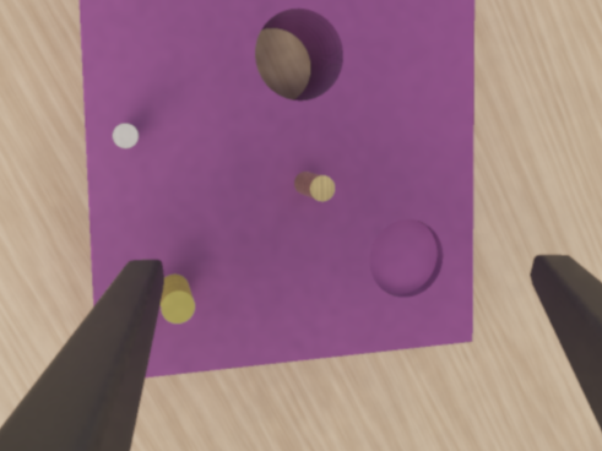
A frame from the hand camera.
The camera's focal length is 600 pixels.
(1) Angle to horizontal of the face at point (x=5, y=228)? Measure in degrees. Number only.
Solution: 0
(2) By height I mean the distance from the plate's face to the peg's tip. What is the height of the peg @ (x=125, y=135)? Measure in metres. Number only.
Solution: 0.03
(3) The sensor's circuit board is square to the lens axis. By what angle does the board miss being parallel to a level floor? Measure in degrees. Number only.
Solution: 17
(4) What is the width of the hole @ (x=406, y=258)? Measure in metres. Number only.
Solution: 0.02
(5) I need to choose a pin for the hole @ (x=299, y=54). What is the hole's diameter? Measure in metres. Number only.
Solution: 0.02
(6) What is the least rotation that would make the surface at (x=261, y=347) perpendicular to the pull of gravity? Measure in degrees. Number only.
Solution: 0
